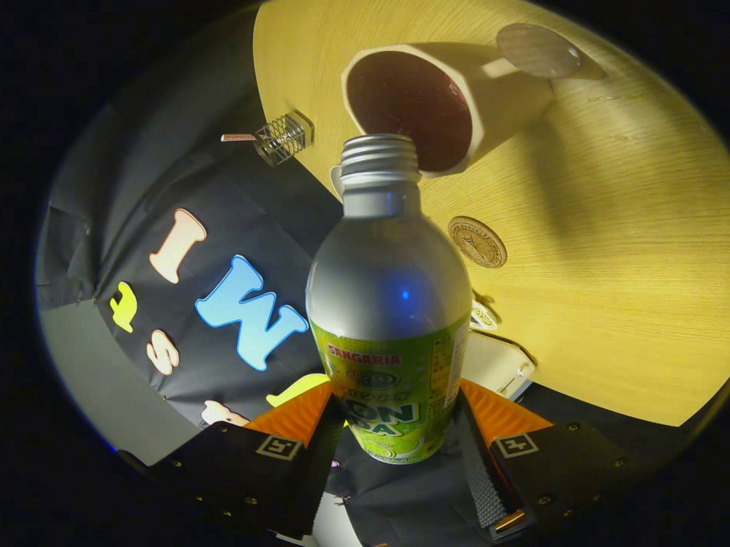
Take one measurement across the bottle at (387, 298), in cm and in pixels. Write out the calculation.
Physical size ≈ 5.9 cm
Edge pixels: (307, 286), (470, 311)
Size in the image = √((470 − 307)² + (311 − 286)²) = 165 px
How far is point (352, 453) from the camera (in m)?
0.754
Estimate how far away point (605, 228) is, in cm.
15.1
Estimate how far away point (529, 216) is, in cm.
21.7
